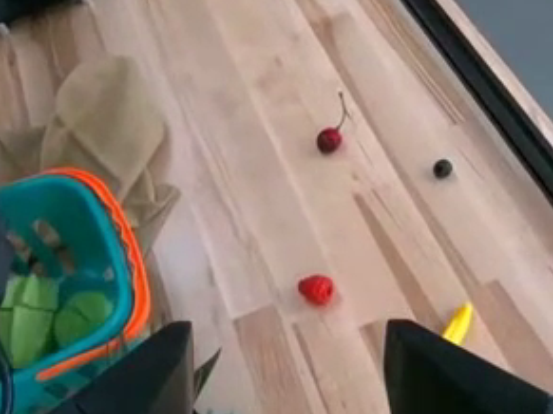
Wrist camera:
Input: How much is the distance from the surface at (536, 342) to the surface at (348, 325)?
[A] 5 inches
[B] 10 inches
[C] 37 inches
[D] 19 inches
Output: [A]
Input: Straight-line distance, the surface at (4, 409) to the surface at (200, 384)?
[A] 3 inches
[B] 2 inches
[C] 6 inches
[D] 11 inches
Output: [C]
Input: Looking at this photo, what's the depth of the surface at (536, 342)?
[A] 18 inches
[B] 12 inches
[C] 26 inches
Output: [A]
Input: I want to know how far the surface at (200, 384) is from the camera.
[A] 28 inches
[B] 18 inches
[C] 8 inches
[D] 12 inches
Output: [B]
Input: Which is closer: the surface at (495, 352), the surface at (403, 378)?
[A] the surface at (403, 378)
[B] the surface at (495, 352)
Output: [A]
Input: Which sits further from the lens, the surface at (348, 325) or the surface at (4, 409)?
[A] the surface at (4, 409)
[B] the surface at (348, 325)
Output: [B]
